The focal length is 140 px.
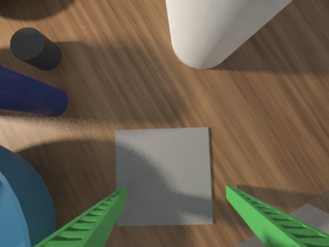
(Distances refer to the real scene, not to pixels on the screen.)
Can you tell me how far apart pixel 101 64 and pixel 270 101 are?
0.561ft

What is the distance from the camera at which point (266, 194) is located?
0.130 m

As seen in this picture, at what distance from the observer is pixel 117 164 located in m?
0.132

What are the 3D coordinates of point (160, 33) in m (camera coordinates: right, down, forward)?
(-0.004, -0.091, 0.141)

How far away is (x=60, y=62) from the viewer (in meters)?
0.142

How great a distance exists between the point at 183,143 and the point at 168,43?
0.101 m

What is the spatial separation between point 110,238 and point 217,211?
105mm

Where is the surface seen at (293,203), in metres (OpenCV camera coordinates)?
(0.120, 0.074, 0.129)

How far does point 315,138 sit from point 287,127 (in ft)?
0.092

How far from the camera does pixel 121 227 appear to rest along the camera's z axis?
0.132 m

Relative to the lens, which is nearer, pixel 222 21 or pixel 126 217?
pixel 222 21

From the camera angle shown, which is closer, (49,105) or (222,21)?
(222,21)

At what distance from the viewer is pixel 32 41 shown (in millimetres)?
120

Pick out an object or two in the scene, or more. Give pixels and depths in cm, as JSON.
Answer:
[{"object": "cylinder", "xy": [35, 48], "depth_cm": 12.0}, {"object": "tile", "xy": [164, 176], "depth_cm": 13.1}]

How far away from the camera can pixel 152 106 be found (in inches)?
5.39

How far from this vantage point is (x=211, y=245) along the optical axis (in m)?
0.129

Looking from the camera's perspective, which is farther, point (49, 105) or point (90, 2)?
point (90, 2)

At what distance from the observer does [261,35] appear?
13.8 cm
